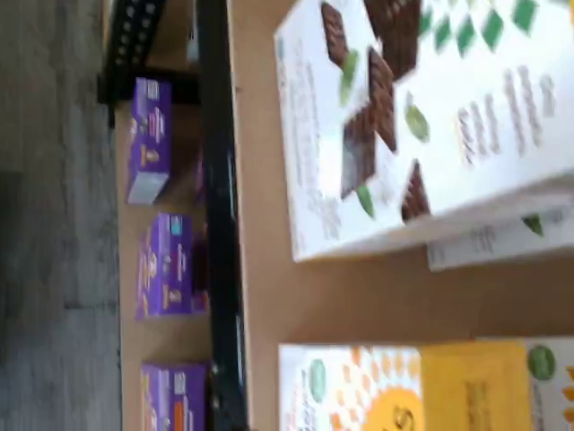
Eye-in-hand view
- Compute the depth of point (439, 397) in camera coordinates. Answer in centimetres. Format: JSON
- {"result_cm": 17.4}
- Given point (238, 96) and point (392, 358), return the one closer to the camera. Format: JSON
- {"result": "point (392, 358)"}
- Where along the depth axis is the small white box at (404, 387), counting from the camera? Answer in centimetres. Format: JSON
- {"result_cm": 18.2}
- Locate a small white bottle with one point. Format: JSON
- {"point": null}
